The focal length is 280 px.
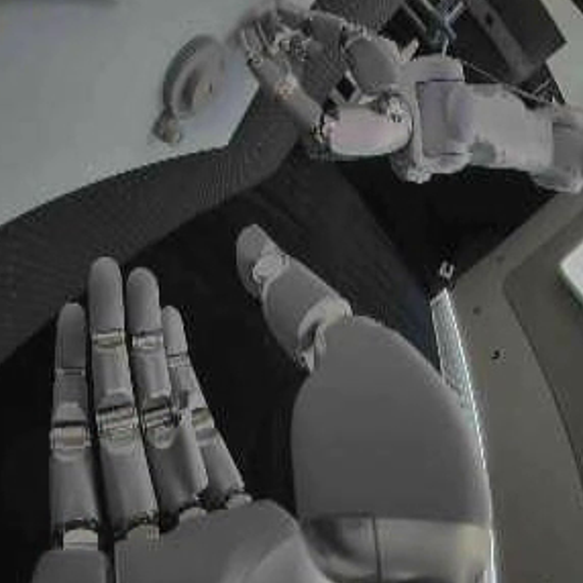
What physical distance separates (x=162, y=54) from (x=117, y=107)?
0.137 feet

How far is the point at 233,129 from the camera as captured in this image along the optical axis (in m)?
0.337

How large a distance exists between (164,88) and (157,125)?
32 millimetres

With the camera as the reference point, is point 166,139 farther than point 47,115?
Yes

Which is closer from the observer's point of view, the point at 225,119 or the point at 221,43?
the point at 221,43

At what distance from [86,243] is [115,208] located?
0.039 m

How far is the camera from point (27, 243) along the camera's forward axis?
142 millimetres

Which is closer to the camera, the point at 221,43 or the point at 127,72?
the point at 127,72

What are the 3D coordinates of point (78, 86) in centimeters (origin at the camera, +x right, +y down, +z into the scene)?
(-11.0, -9.6, 10.7)

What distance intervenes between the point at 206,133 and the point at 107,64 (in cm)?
17.3

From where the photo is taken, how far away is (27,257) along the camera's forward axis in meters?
0.147

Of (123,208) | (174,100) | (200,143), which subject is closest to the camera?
(174,100)

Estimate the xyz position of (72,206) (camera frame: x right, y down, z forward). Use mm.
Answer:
(-172, -62, 173)

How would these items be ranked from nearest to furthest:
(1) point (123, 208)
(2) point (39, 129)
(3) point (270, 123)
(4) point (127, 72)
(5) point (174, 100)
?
(2) point (39, 129) → (4) point (127, 72) → (5) point (174, 100) → (1) point (123, 208) → (3) point (270, 123)

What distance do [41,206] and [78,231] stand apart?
0.184ft

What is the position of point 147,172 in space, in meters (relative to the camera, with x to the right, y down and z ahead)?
(-0.140, -0.101, 0.244)

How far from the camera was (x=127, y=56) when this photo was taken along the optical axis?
0.411ft

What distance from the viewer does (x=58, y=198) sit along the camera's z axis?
15.3 cm

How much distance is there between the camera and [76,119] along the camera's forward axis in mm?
120

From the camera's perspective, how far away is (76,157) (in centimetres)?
13.9

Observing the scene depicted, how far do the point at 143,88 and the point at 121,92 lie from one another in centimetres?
2.0

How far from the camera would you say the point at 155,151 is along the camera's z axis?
8.72 inches

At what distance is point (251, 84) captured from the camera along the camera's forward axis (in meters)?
0.292
